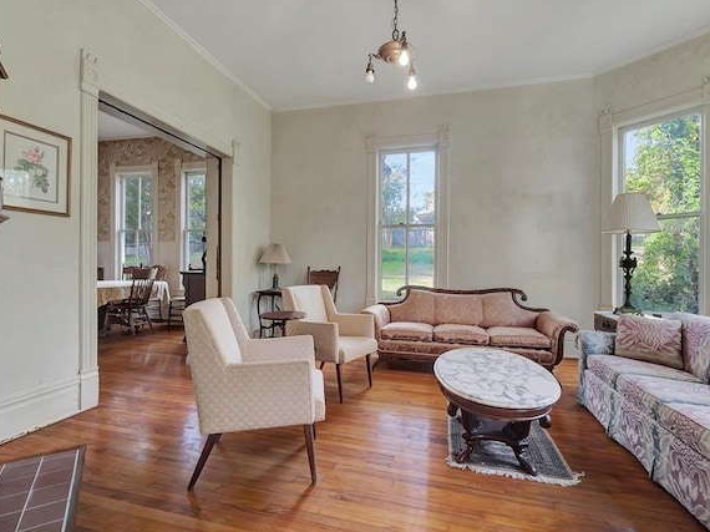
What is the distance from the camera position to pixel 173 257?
246 inches

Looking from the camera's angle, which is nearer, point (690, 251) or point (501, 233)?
point (690, 251)

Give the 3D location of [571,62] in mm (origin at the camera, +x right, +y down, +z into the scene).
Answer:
(2388, -2251, 3959)

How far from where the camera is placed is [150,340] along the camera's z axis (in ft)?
16.2

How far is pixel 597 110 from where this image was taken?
4157 millimetres

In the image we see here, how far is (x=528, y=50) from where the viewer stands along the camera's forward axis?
3701mm

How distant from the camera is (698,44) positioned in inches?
132

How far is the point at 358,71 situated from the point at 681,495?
4362 mm

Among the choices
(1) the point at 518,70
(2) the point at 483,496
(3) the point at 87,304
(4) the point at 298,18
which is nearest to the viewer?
(2) the point at 483,496

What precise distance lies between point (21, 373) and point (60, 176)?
1.31 metres

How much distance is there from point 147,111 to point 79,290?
158 cm

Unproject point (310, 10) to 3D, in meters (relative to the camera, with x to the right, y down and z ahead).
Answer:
(-0.39, -2.23, 3.08)

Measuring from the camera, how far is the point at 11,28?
2.15 metres

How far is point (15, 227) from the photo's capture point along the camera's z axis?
2.22 metres

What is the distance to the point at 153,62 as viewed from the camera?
124 inches

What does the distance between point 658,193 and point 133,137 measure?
7575mm

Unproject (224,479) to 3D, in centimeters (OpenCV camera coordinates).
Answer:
(-68, 110, 192)

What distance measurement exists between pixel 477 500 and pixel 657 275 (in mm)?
3355

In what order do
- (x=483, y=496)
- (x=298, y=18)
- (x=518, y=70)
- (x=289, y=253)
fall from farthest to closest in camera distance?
(x=289, y=253) > (x=518, y=70) > (x=298, y=18) > (x=483, y=496)

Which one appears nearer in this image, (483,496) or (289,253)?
(483,496)

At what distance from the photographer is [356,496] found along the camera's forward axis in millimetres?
1784

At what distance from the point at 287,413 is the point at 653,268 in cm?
399

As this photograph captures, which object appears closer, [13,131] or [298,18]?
[13,131]
